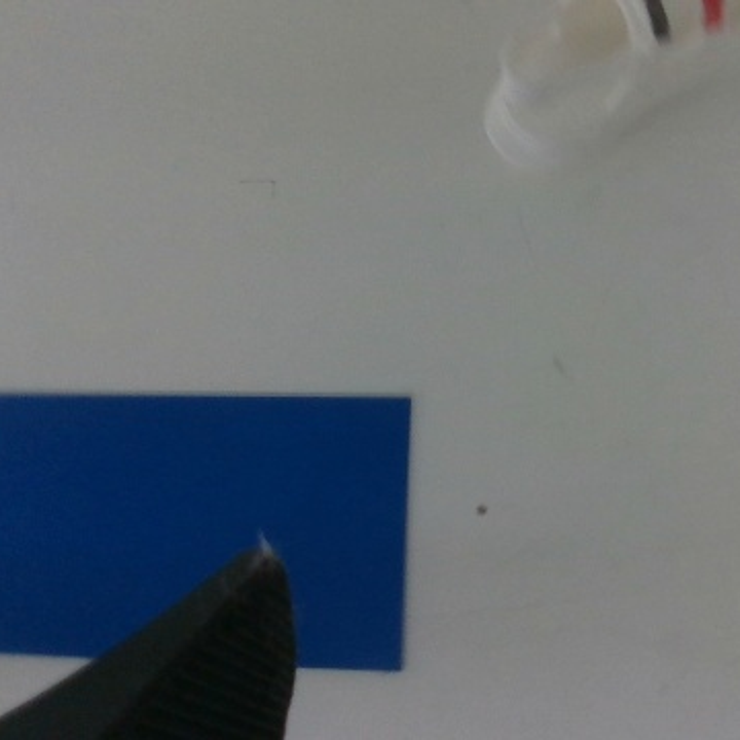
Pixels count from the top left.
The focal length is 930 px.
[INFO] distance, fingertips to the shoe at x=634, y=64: 28.6 cm
